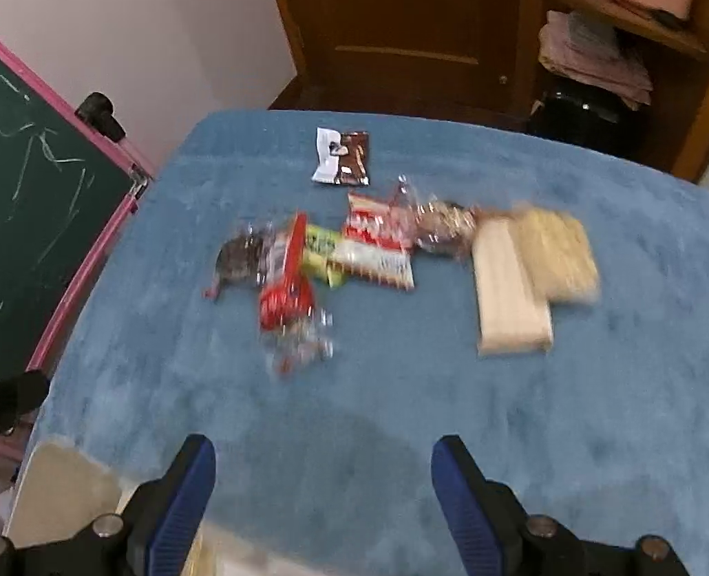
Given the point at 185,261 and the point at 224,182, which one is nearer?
the point at 185,261

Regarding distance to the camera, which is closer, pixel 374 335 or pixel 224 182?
pixel 374 335

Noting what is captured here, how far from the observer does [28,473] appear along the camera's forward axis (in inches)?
7.93

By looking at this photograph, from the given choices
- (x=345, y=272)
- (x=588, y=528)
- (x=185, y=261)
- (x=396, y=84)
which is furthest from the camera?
(x=396, y=84)

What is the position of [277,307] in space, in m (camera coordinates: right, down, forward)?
(-0.057, 0.014, 0.307)

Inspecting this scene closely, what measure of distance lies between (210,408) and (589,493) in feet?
0.941

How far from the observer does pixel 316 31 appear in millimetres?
1386

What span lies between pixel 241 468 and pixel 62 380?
217 mm

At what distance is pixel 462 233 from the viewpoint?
319 mm

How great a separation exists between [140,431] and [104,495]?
0.063m

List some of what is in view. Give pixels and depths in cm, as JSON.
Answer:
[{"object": "wafer bar", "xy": [508, 292], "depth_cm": 30.2}]

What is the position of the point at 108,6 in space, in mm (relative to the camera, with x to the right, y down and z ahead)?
(-563, -703, 717)

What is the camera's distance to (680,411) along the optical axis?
0.244m

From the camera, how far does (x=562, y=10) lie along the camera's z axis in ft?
3.125

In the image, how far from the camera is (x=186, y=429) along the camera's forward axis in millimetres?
294

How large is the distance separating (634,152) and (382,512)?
1.065m

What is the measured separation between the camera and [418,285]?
33.0 centimetres

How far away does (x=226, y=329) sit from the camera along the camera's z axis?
1.096 feet
